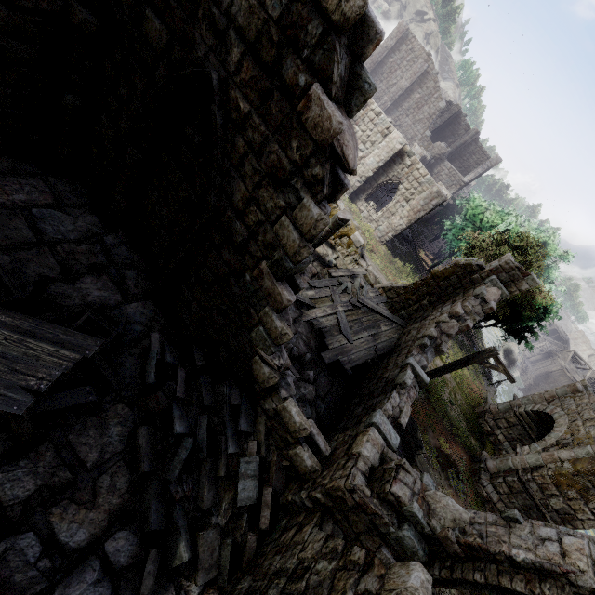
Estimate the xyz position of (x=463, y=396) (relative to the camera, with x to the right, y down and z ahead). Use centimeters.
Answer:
(1108, 661, 1986)

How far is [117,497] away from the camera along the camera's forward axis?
4.49 m

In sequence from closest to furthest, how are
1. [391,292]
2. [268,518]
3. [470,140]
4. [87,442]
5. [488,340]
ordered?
[87,442] → [268,518] → [391,292] → [470,140] → [488,340]

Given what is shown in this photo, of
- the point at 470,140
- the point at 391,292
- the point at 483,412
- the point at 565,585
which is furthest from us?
the point at 470,140

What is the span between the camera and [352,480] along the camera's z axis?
183 inches

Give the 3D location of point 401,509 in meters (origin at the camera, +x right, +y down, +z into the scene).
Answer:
(1.56, 3.19, 4.49)

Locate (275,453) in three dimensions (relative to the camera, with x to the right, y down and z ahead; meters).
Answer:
(-0.42, 2.97, 5.67)

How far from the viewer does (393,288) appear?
13578 millimetres

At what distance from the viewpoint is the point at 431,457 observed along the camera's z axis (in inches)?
518

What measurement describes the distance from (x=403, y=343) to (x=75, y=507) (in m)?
9.54

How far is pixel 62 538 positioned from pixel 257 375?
3.35 meters

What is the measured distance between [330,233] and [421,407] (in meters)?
10.1

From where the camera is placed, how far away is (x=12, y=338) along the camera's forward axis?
13.8ft

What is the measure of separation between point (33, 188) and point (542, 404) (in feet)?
79.9

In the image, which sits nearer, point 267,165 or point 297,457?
point 267,165

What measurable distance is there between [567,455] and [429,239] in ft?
137

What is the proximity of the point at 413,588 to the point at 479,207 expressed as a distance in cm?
3327

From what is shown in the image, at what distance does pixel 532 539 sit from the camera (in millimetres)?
3928

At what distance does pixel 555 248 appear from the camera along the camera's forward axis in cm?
3538

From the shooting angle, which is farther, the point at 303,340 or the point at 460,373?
the point at 460,373

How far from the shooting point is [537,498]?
1349 centimetres

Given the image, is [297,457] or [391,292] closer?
[297,457]

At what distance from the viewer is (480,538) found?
409cm
